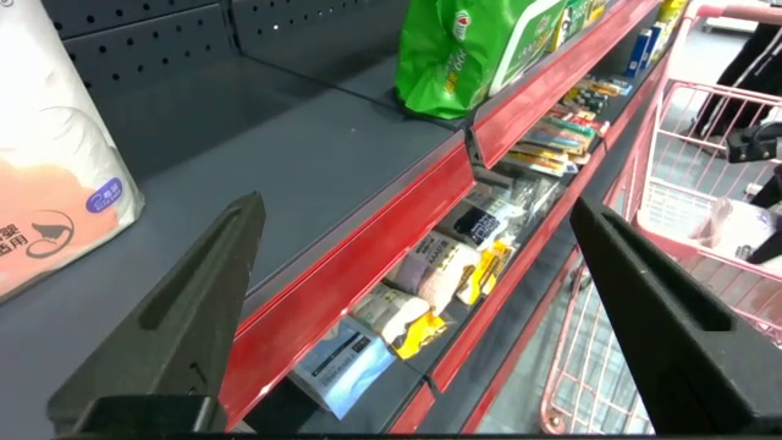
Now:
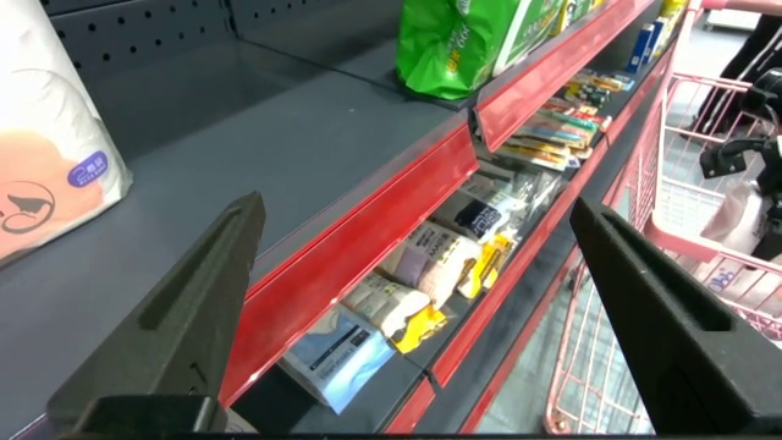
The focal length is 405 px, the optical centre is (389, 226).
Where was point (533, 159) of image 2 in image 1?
[531, 165]
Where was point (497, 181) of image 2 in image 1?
[496, 188]
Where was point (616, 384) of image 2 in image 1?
[612, 383]
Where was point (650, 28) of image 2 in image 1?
[648, 33]
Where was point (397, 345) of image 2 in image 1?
[398, 351]
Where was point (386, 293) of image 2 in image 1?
[387, 300]
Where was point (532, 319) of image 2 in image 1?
[532, 320]
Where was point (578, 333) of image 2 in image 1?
[574, 332]
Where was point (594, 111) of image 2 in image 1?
[592, 117]
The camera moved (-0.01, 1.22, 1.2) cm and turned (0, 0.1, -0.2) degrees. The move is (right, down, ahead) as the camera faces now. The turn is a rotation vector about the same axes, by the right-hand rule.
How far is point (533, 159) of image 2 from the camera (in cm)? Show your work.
In image 1: (531, 165)
Lens distortion: small
Without the rotation = (531, 165) rotated by (0, -0.1, 0.2) degrees = (530, 166)
Shift in y = 166 − 159 = 7 px, too small to triangulate
Depth by eye ≈ 92.6 cm
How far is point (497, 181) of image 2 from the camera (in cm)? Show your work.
In image 1: (496, 188)
Lens distortion: small
Without the rotation = (496, 188) rotated by (0, -0.1, 0.2) degrees = (495, 188)
Shift in y = 188 − 181 = 7 px, too small to triangulate
Depth by eye ≈ 79.7 cm
